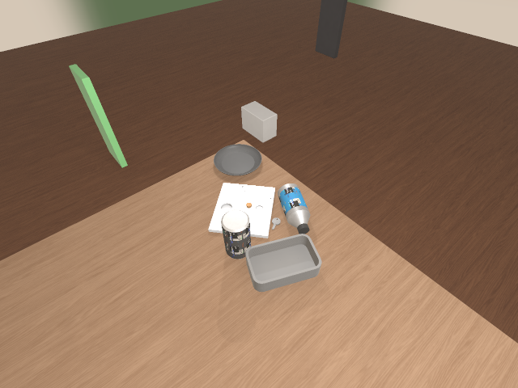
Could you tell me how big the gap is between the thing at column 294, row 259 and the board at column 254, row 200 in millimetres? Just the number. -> 38
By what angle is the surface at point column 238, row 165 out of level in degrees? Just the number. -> 0
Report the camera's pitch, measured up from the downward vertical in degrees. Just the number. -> 43
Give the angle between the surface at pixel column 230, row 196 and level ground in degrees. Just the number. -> 0
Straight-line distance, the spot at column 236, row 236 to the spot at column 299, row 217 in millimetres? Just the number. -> 188
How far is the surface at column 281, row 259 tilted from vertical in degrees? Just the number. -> 90
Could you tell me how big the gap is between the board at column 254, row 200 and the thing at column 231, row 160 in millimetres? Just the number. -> 30
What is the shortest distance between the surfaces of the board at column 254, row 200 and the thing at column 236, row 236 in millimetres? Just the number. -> 10
